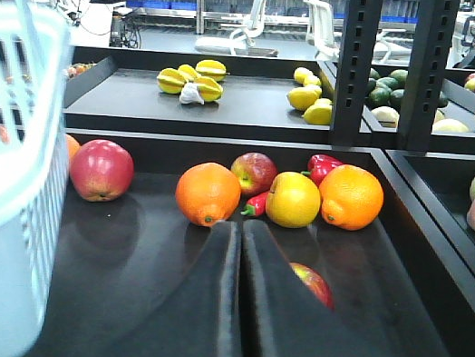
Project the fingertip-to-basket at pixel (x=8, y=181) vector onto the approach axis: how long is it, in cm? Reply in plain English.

In the gripper's forward direction, the gap from the tips to the basket at pixel (x=8, y=181) measures 10.8 centimeters.

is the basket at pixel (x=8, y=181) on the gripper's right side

No.

